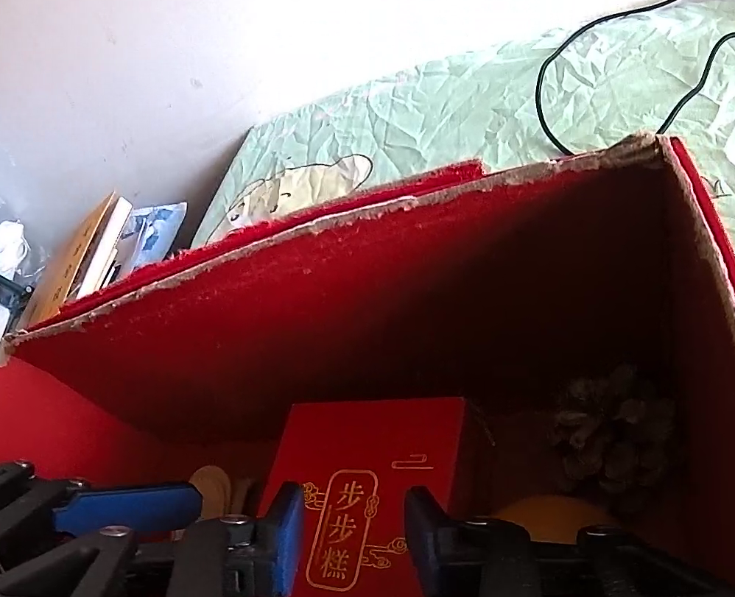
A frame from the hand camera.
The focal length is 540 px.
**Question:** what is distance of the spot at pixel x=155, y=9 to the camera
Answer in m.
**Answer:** 0.475 m

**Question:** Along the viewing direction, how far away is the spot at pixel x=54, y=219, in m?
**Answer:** 0.733 m

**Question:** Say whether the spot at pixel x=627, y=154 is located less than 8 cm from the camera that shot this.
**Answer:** no

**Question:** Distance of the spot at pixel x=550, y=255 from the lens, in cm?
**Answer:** 15.6 cm

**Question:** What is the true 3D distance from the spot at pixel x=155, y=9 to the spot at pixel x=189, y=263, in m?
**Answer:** 0.432 m

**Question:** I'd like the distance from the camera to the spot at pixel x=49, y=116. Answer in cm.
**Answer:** 58.4 cm

